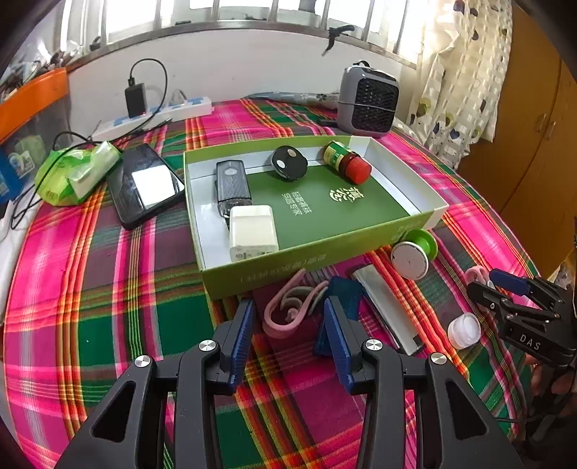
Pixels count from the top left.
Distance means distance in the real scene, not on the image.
Calculate the distance from point (196, 132) to point (232, 360). Roughly is fine. -> 328 millimetres
What's the camera depth reading for point (127, 314)? Roughly is fine. -> 118 millimetres
Can you see whether point (363, 218) or point (176, 365) is farther from the camera? -> Point (363, 218)
Say the depth of point (196, 132). Roughly is fine. -> 289 millimetres
please estimate depth for point (167, 330)
Roughly is fine. -> 117 millimetres
